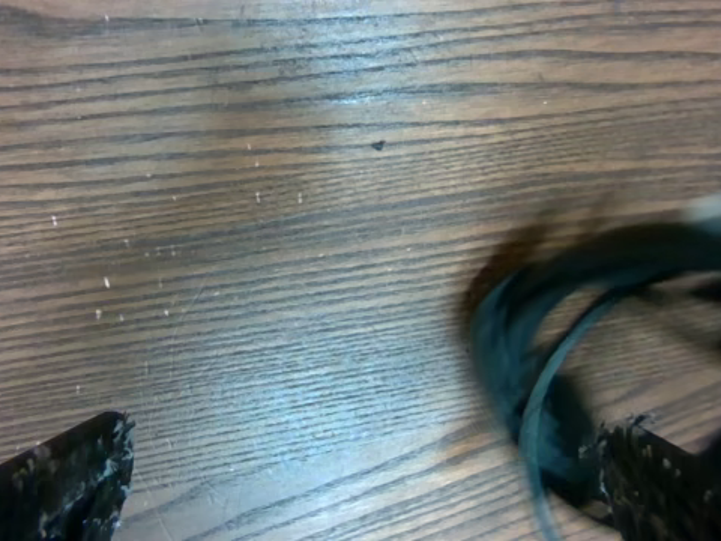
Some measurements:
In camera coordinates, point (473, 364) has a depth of 18.2 centimeters.
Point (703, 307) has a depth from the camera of 19.2 centimeters.
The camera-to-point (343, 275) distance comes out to 16.4 centimeters.
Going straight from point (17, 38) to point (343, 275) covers 11.1 centimeters.
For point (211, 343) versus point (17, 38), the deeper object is point (211, 343).
